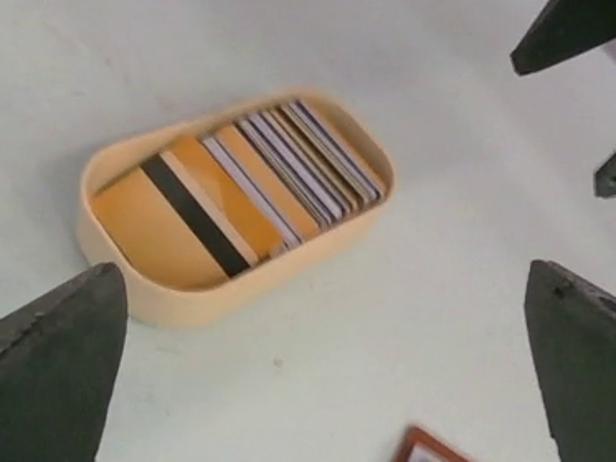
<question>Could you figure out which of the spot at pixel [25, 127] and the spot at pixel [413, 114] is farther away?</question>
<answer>The spot at pixel [413, 114].</answer>
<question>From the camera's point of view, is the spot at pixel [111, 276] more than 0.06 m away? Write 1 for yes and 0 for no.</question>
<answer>1</answer>
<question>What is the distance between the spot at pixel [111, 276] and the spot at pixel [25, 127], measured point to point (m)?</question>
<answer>0.314 m.</answer>
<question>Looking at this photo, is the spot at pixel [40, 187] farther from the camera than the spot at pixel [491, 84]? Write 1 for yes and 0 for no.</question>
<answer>0</answer>
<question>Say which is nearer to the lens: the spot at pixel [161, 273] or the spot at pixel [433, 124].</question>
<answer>The spot at pixel [161, 273].</answer>
